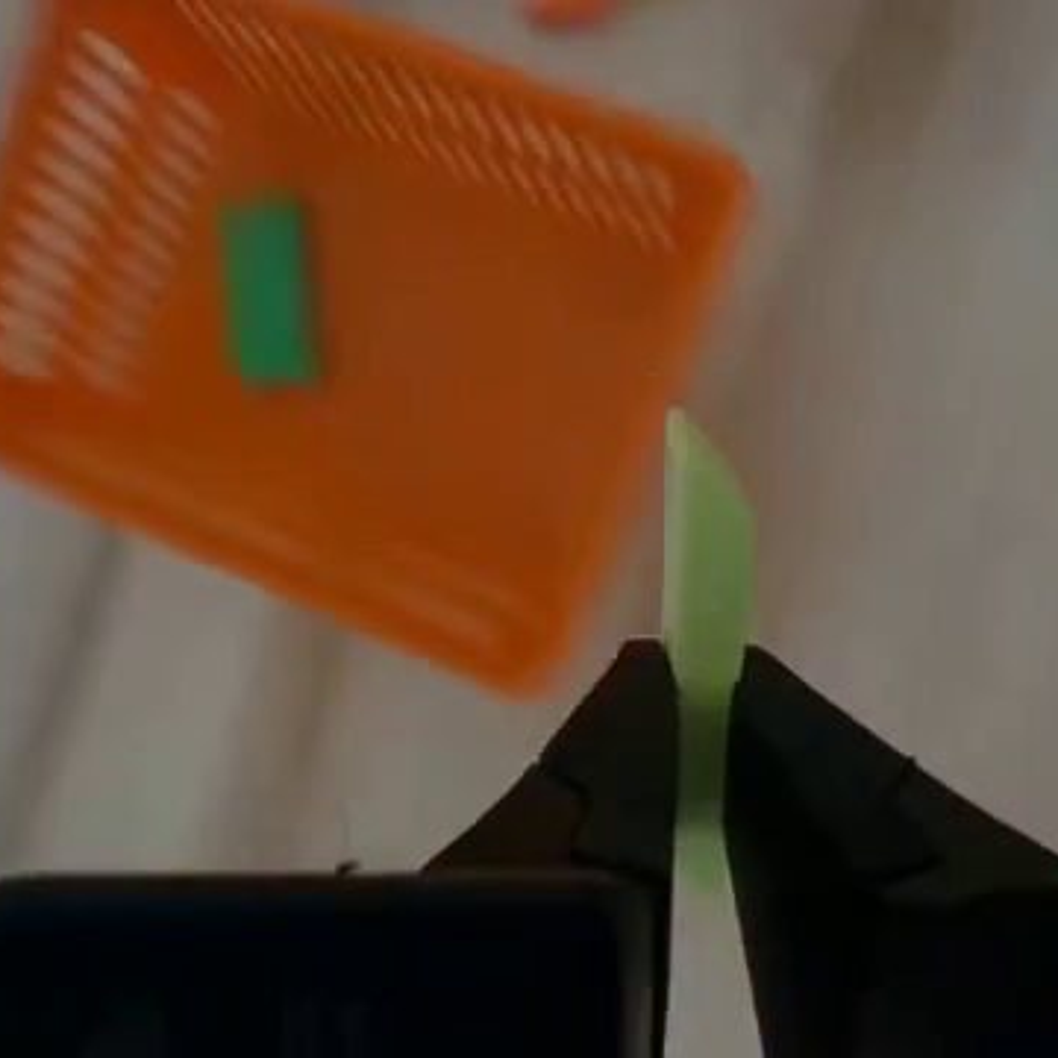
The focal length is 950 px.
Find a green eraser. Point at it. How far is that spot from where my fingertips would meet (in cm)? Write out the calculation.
Where the fingertips would meet: at (711, 703), depth: about 11.0 cm
Green eraser: at (268, 289), depth: about 23.8 cm
Forward = object depth - fingertip depth = 23.8 - 11.0 = 12.8 cm
Right of the fingertips: about -9.9 cm
Down from the fingertips: about -8.1 cm
Distance = sqrt(forward^2 + right^2 + down^2) = sqrt(12.8^2 + (-9.9)^2 + (-8.1)^2) = 18.1 cm
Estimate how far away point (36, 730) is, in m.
0.257
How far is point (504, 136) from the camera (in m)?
0.209
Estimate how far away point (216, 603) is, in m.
0.252
